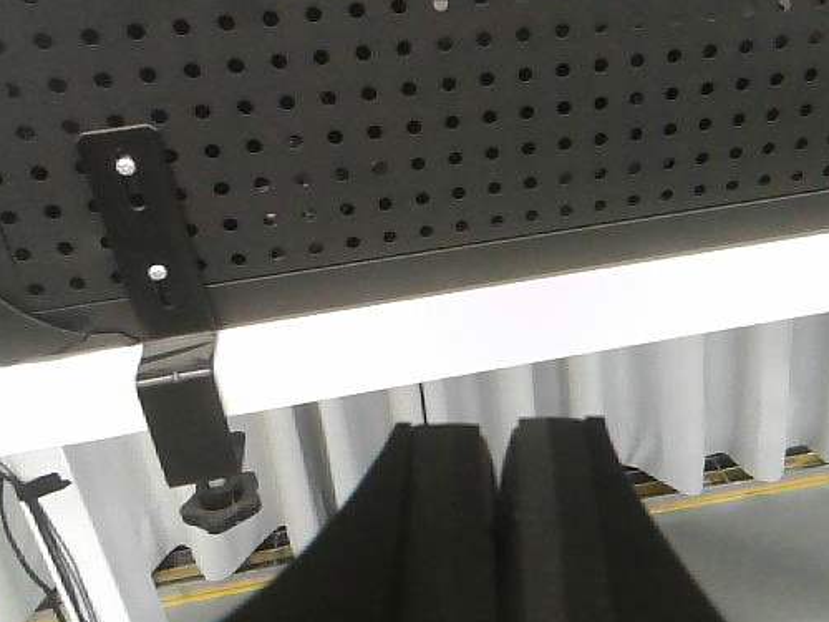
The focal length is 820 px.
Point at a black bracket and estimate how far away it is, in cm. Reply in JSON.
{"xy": [135, 188], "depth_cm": 32.5}
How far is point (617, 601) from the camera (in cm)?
7.8
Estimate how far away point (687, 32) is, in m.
0.344
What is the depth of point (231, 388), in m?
0.348
